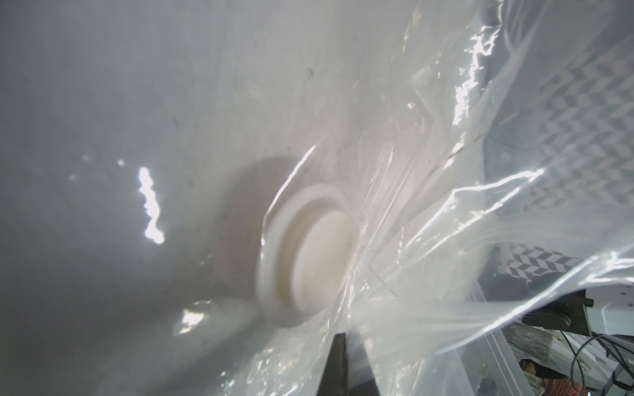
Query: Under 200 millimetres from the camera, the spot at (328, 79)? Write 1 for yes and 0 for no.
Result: 1
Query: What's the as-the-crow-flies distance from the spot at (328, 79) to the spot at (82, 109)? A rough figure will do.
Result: 60 millimetres
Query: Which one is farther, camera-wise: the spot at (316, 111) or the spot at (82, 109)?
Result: The spot at (316, 111)
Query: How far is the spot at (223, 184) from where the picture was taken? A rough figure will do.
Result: 61 millimetres
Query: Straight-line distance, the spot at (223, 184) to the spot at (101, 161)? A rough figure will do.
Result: 24 millimetres
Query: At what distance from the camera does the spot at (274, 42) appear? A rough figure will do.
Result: 61 millimetres
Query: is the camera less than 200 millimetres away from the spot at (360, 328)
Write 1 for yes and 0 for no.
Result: 1
